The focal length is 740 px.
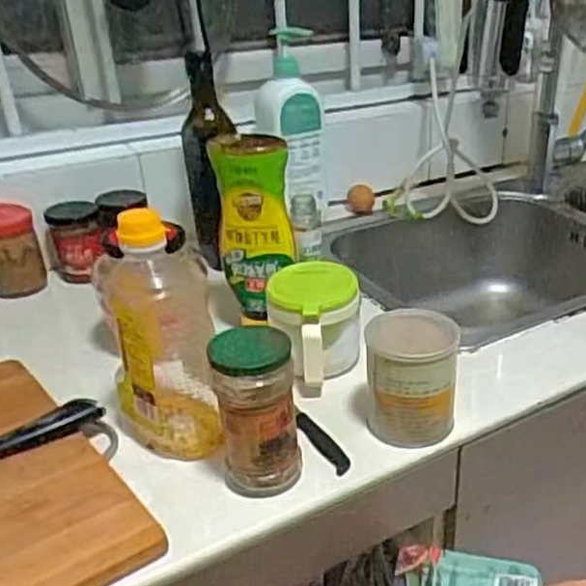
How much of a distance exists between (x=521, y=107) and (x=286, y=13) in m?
0.506

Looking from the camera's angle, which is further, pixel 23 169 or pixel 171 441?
pixel 23 169

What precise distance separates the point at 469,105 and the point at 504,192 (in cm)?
17.1

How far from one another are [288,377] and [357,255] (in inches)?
24.50

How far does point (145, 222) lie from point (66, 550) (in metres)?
0.258

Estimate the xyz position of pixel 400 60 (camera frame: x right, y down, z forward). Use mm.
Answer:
(198, -415, 1371)

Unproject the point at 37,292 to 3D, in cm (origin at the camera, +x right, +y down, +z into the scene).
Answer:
(-32.3, 0.4, 102.7)

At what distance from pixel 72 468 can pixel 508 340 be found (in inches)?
18.99

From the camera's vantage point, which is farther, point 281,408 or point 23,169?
point 23,169

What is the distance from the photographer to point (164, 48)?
1.159 metres

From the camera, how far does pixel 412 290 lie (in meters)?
1.257

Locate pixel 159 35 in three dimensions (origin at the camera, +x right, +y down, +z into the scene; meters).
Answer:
(-0.181, -0.362, 1.146)

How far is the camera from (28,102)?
1.106 meters

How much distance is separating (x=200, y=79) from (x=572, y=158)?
677 mm

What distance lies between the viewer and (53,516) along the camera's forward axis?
60.8 centimetres

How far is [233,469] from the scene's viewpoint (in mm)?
620

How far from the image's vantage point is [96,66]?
1142mm

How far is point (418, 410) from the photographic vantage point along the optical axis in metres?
0.655

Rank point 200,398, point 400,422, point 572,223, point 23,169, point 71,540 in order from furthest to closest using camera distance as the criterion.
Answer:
1. point 572,223
2. point 23,169
3. point 200,398
4. point 400,422
5. point 71,540

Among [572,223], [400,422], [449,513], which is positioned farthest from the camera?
[572,223]

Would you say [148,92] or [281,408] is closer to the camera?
[281,408]

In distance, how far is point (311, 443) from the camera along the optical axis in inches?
26.43

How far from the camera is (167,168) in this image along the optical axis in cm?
112.8
